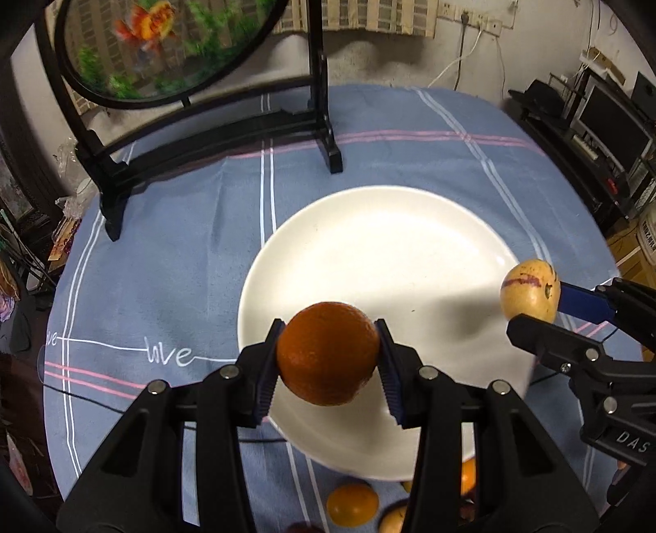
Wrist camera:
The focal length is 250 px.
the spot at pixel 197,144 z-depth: 29.0 centimetres
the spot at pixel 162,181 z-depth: 31.5 centimetres
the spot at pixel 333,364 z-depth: 8.3 centimetres
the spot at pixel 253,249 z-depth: 24.8 centimetres
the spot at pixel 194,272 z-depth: 23.3 centimetres
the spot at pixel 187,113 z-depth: 24.2 centimetres
